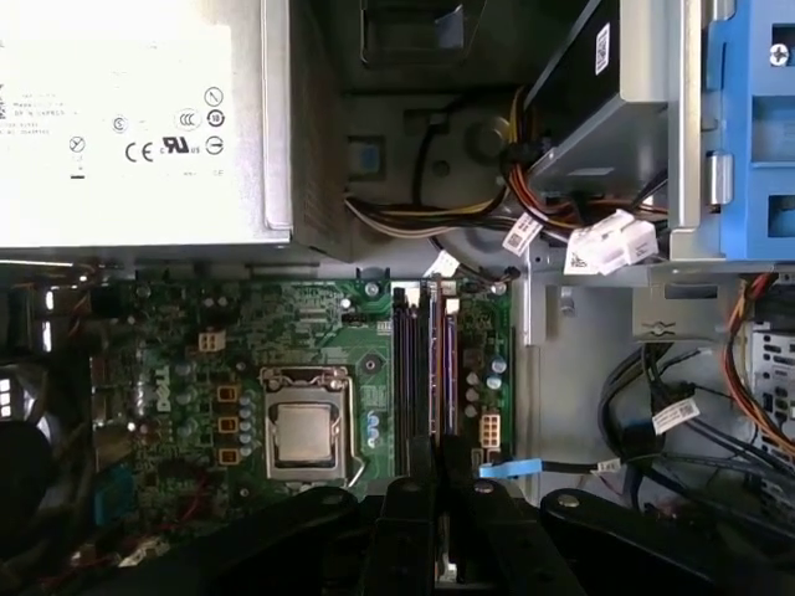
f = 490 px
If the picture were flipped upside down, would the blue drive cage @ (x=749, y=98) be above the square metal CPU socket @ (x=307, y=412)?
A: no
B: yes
A
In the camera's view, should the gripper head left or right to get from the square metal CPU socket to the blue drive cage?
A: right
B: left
A
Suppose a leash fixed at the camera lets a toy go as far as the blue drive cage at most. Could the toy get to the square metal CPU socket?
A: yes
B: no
B
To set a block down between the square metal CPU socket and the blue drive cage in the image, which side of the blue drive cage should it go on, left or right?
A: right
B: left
B
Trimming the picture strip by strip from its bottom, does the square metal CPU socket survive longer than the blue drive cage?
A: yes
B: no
B
